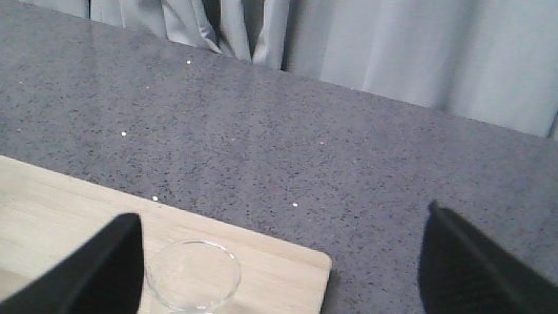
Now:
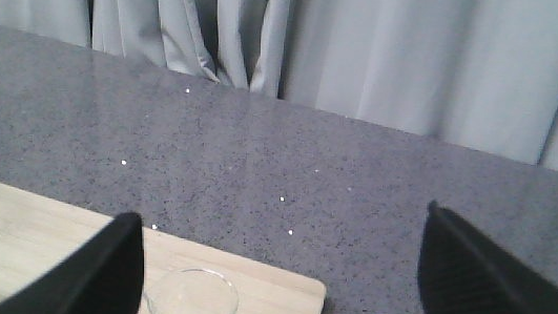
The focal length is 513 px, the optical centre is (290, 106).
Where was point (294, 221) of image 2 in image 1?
[299, 193]
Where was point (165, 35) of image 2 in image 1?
[165, 5]
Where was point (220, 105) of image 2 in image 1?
[222, 77]
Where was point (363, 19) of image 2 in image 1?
out of view
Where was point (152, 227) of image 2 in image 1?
[153, 199]
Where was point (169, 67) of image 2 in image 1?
[170, 38]
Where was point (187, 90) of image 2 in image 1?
[188, 62]
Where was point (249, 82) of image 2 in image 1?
[252, 53]
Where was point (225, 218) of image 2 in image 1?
[227, 191]
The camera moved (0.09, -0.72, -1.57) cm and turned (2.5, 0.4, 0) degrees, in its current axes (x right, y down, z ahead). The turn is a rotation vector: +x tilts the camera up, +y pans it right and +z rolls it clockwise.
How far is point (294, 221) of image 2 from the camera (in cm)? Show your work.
In image 1: (299, 193)
Lens distortion: small
With the camera's turn undone = (299, 193) rotated by (-2.5, -0.4, 0) degrees = (295, 216)
Parallax in y = 216 - 221 = -5 px, too small to triangulate
Estimated depth ≈ 47.9 cm
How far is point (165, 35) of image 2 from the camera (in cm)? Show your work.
In image 1: (165, 5)
Lens distortion: small
With the camera's turn undone = (165, 5) rotated by (-2.5, -0.4, 0) degrees = (162, 28)
Parallax in y = 28 - 35 = -7 px, too small to triangulate
Estimated depth ≈ 72.4 cm
